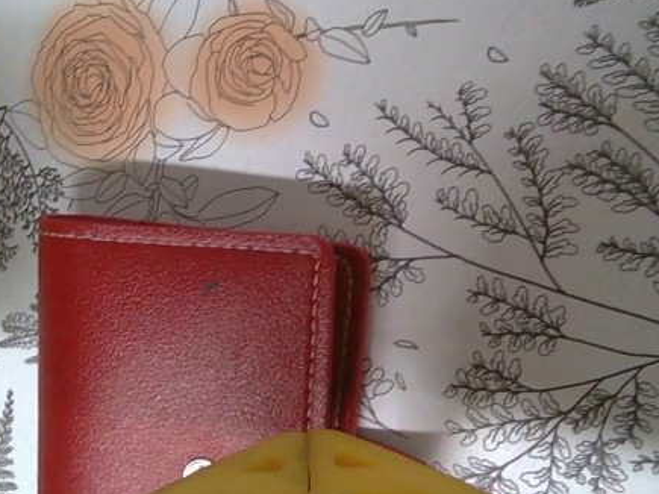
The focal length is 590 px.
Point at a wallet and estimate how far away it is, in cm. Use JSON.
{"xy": [196, 341], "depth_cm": 11.3}
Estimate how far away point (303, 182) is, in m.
0.129
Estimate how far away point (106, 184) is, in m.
0.146
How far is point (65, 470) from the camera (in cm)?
13.6
